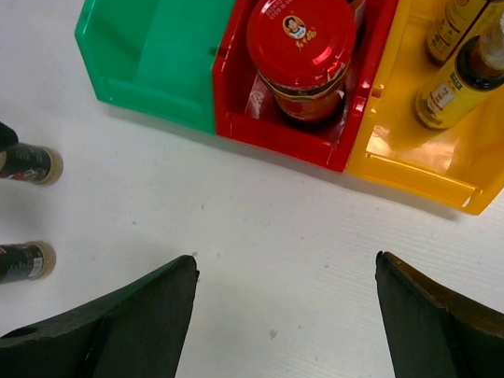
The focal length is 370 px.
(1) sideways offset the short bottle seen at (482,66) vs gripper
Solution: 4.6 inches to the right
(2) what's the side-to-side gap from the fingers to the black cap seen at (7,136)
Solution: 8.7 inches to the left
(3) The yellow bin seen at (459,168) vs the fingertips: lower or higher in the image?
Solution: higher
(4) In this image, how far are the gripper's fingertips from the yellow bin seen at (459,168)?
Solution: roughly 9.8 inches
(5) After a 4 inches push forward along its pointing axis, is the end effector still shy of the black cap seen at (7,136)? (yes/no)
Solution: yes
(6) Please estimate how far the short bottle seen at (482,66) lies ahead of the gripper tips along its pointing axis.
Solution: roughly 5.1 inches
